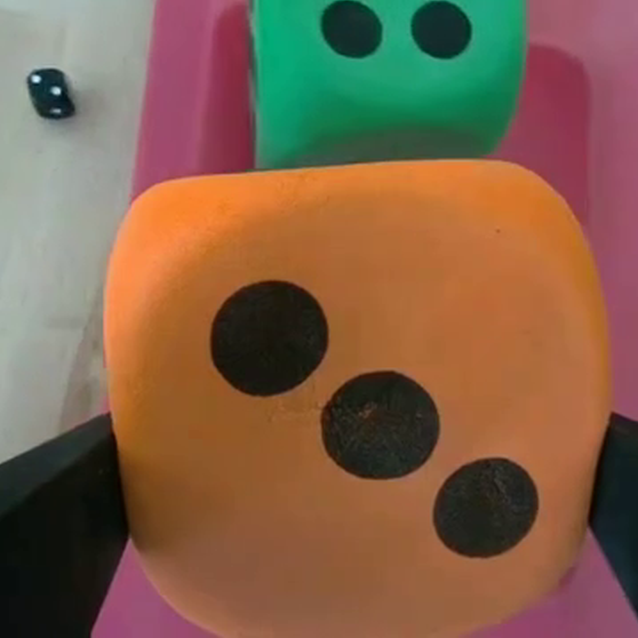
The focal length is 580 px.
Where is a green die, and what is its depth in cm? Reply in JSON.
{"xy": [386, 80], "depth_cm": 15.6}
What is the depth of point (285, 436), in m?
0.09
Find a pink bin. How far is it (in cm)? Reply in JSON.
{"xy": [624, 130], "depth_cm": 24.4}
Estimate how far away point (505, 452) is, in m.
0.09
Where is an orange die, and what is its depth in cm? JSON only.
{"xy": [356, 319], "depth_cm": 8.4}
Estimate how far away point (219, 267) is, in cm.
8.1
